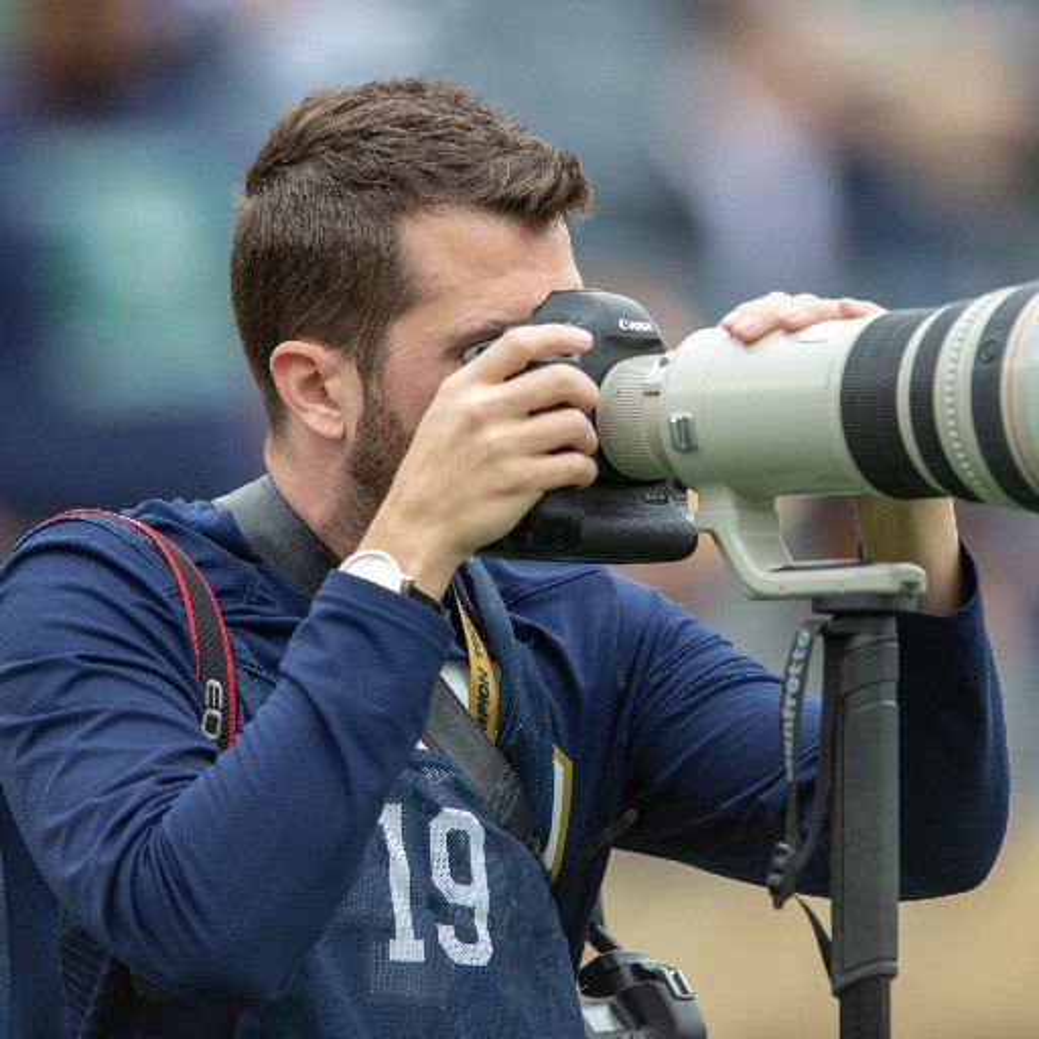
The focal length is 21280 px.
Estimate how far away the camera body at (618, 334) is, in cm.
1216.2
